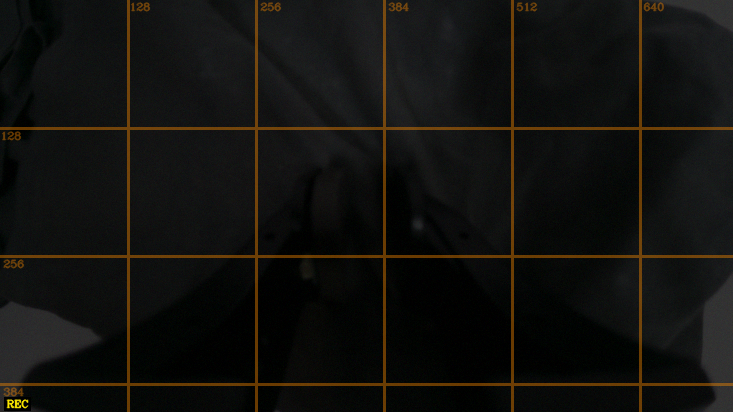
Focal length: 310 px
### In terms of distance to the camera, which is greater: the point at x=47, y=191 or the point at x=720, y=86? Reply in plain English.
The point at x=47, y=191, it's more distant.

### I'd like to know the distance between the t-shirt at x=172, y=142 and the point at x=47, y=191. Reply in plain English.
5.0 centimeters

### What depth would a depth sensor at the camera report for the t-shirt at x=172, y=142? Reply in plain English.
Maybe 11.4 centimeters.

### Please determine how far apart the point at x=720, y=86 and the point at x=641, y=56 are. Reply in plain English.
About 2.3 centimeters, straight-line.

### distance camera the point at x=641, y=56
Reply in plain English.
Roughly 9.9 centimeters from the viewpoint.

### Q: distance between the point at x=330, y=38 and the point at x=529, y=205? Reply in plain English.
That's roughly 9.0 centimeters.

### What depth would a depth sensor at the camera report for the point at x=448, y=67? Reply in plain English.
Approximately 11.1 centimeters.

